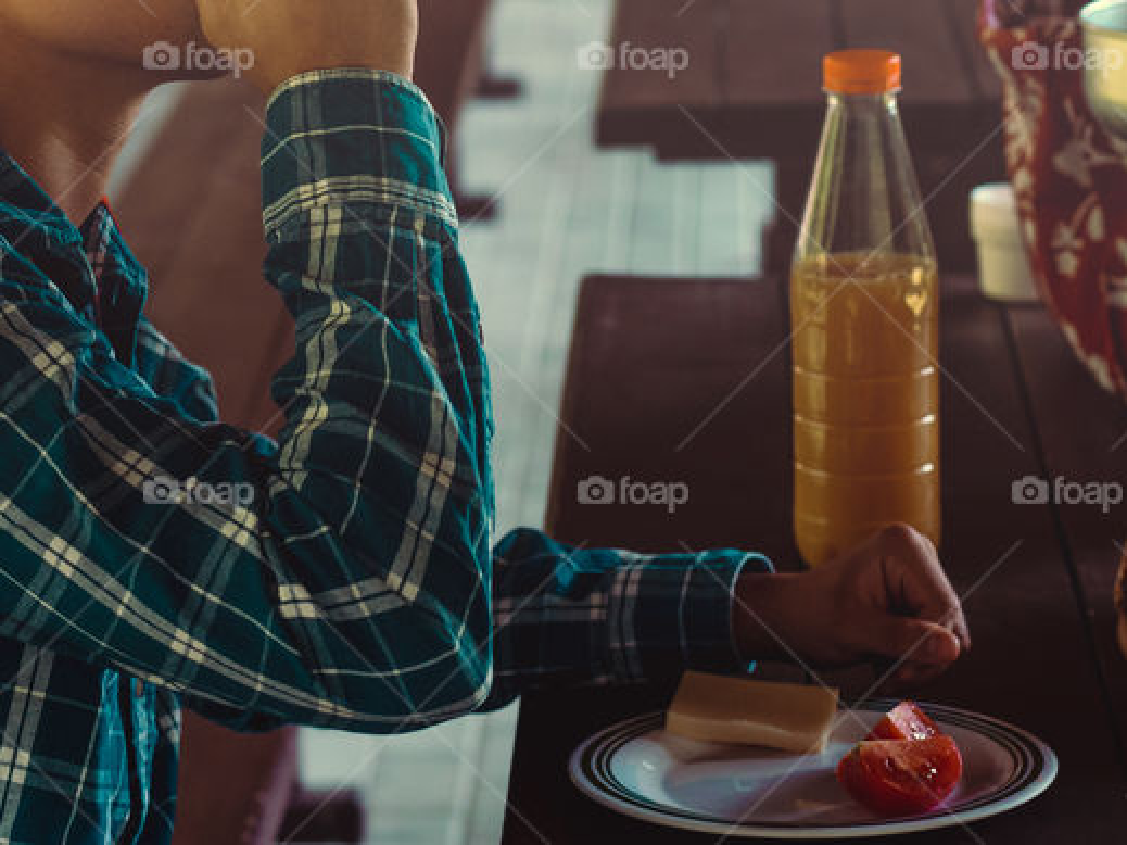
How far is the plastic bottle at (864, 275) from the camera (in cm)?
143.1
